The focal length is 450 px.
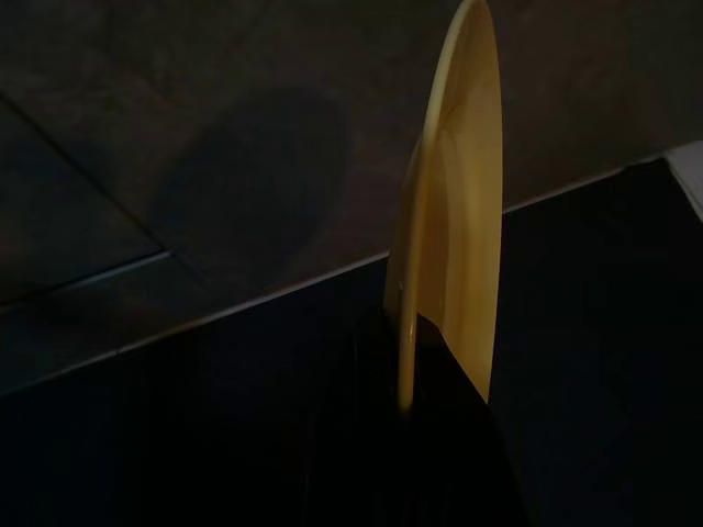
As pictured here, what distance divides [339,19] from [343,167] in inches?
6.45

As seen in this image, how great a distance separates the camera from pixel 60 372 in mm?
708

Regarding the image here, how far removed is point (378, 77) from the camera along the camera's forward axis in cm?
30.8

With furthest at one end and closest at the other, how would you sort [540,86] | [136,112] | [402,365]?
1. [540,86]
2. [136,112]
3. [402,365]

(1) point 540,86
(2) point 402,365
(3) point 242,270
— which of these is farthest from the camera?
(3) point 242,270

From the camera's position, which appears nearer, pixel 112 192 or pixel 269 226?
pixel 112 192

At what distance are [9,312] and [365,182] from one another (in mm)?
373

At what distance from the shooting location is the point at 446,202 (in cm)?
18.7

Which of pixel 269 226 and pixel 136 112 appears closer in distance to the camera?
pixel 136 112

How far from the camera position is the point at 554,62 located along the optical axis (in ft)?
1.213

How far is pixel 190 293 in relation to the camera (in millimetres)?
564

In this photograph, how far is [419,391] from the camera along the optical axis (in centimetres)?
7.2

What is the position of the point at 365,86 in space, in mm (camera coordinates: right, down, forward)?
(10, -123, 311)

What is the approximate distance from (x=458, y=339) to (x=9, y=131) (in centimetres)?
26.3

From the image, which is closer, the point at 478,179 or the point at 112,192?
the point at 478,179

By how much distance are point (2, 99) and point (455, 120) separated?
0.223 meters

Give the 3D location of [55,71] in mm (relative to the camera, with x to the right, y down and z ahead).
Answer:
(-146, -93, 217)

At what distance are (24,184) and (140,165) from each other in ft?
0.226

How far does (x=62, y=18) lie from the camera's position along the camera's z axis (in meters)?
0.195

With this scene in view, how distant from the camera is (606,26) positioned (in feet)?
1.151

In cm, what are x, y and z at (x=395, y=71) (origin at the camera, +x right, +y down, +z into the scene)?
(3.2, -13.2, 30.8)

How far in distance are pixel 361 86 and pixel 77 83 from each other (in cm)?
17.4

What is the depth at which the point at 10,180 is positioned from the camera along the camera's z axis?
0.272 metres
